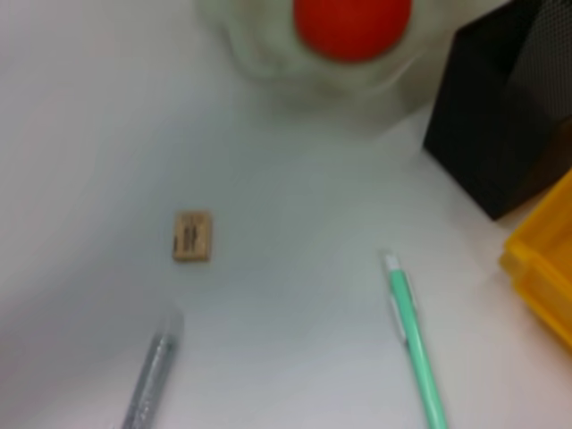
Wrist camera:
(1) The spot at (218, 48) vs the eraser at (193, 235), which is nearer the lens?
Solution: The eraser at (193, 235)
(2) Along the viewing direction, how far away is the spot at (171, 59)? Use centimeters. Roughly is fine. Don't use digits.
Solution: Forty-two centimetres
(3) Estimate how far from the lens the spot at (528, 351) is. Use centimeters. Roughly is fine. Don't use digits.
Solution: Thirty-one centimetres
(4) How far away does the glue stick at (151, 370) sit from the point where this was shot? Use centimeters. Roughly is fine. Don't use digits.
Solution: Thirty-one centimetres
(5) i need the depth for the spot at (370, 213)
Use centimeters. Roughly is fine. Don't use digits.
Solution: Thirty-five centimetres
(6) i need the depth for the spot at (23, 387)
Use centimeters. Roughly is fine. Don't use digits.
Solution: Thirty-two centimetres
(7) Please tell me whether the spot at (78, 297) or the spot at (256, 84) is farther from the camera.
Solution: The spot at (256, 84)
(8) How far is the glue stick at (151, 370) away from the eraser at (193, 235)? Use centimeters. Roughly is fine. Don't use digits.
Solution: Eight centimetres
